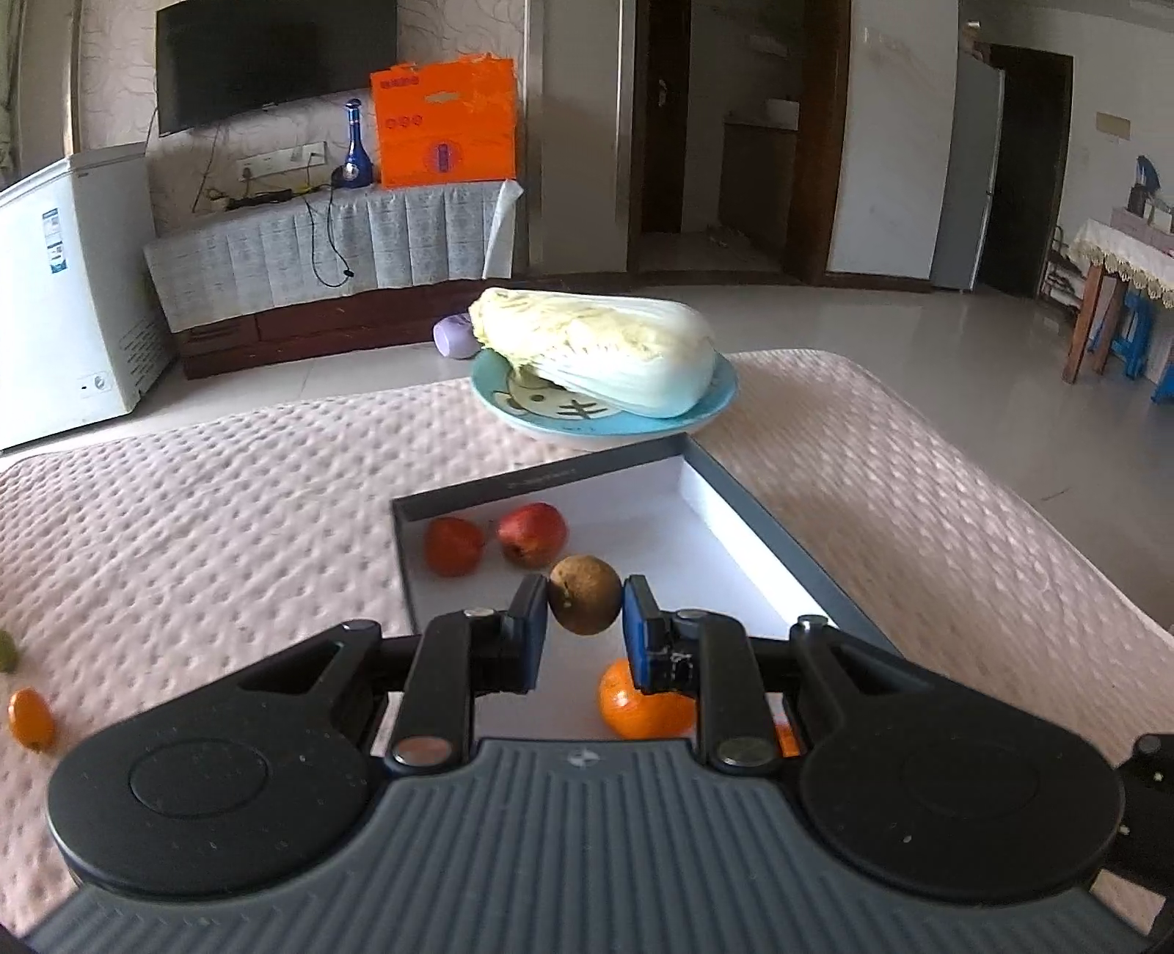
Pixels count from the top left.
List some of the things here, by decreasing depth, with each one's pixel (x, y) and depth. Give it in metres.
blue bottle: [356, 169], 1.508 m
orange gift bag: [447, 122], 1.297 m
blue plate: [556, 414], 0.410 m
red fruit: [531, 536], 0.268 m
red fruit: [453, 547], 0.267 m
orange fruit: [632, 714], 0.188 m

